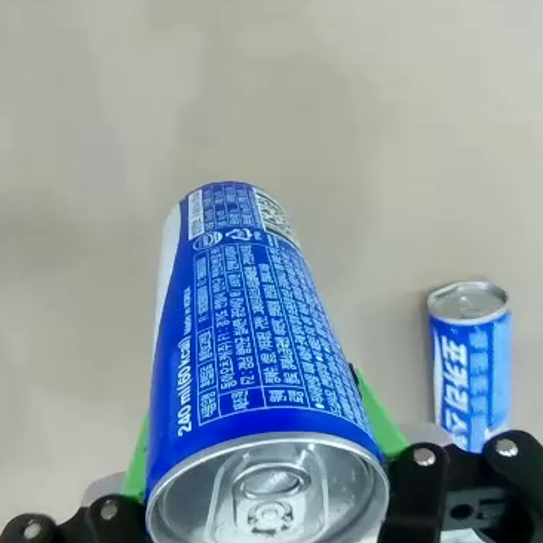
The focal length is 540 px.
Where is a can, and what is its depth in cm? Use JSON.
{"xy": [266, 476], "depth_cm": 10.2}
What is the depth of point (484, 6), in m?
0.261
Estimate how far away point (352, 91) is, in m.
0.279
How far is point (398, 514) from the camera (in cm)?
8.6
